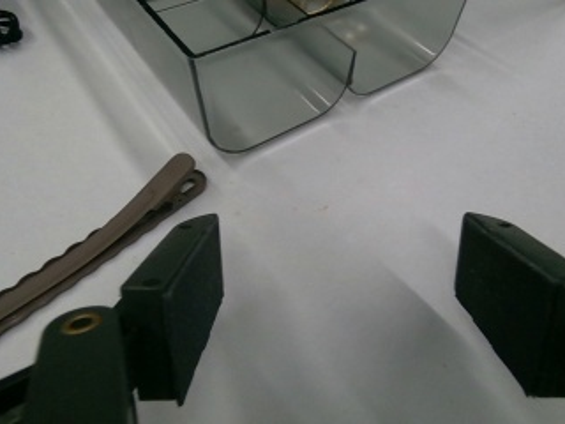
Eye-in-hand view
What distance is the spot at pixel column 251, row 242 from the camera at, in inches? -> 4.8
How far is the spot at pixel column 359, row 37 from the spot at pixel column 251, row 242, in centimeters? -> 7.9
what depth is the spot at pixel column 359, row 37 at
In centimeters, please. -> 13.1
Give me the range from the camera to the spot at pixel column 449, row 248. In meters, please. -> 0.121
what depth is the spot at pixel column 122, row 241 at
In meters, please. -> 0.120
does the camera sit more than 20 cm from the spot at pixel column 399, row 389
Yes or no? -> No.
